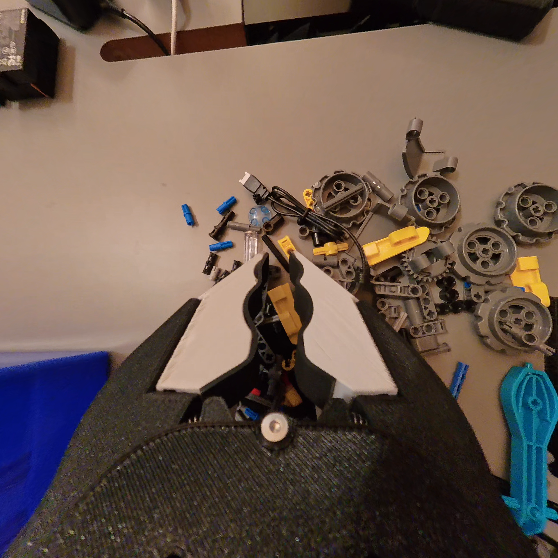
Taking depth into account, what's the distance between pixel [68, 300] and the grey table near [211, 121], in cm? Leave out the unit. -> 17.0
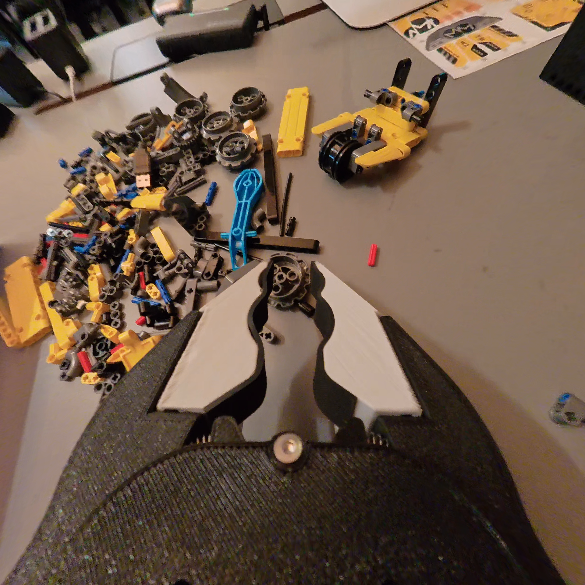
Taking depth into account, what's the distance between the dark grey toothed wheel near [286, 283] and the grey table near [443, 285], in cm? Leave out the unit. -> 10.2
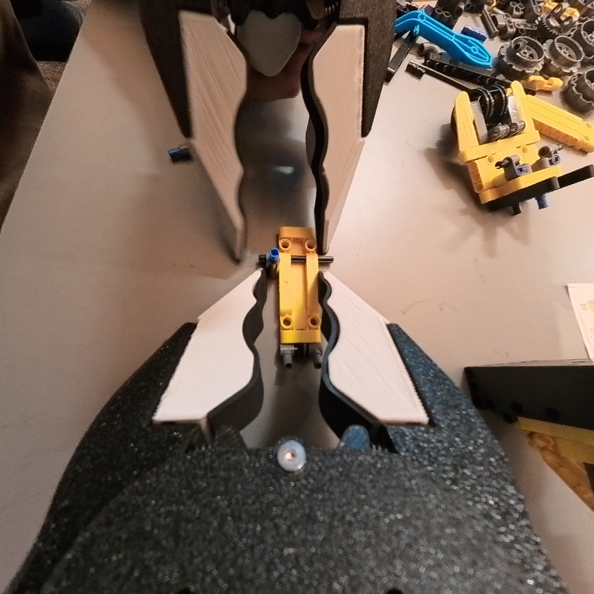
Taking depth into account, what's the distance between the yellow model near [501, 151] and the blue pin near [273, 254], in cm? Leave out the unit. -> 18.6
